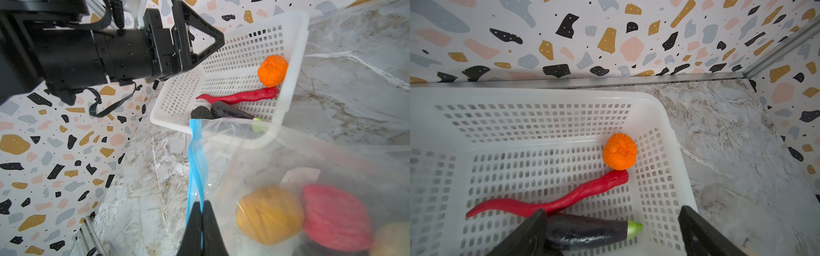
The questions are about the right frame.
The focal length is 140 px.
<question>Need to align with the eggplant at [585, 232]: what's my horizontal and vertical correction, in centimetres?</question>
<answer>Left by 3.7 centimeters; down by 11.8 centimeters</answer>
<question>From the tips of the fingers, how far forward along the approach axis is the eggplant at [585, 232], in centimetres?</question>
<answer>About 6.3 centimeters</answer>
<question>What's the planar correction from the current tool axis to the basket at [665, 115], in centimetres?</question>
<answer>Right by 8.4 centimeters; up by 1.2 centimeters</answer>
